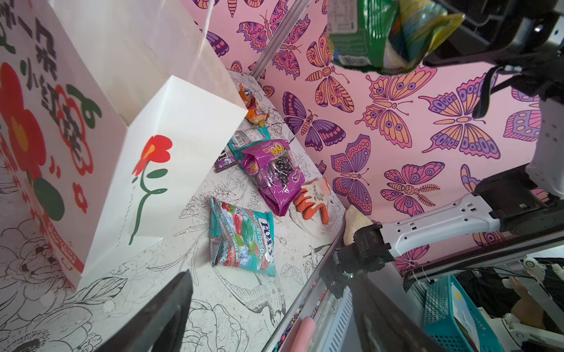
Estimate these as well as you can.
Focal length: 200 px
Compared with the red flower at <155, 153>, the purple grape bag at <269, 163> sits to the right in the photo.
the red flower is the destination; in depth from the camera, the purple grape bag at <269, 163> goes closer
